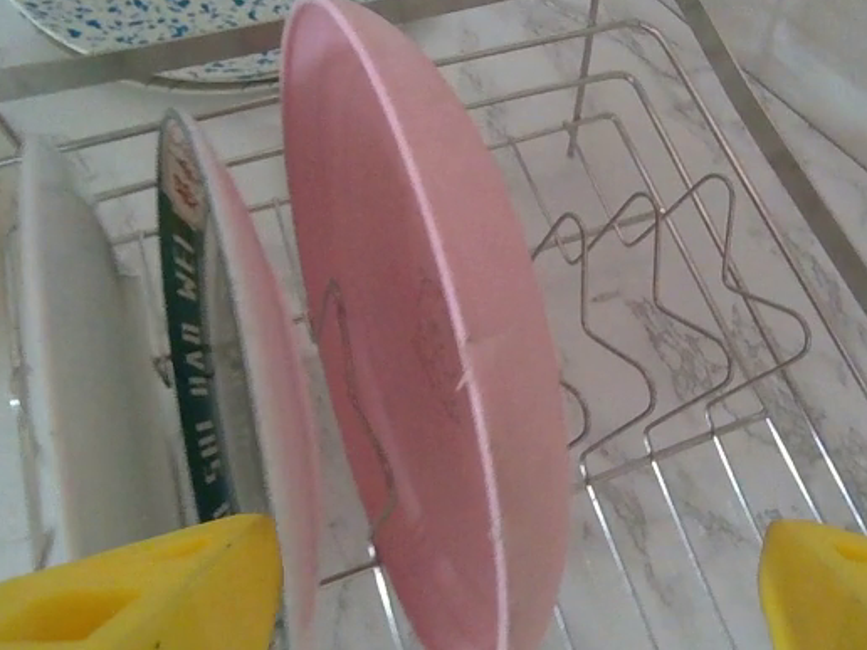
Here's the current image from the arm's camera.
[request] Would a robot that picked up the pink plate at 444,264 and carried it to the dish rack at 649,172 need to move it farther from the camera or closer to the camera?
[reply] Farther
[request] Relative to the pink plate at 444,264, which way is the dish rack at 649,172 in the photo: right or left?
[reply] Right
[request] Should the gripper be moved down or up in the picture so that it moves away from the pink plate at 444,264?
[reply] Down
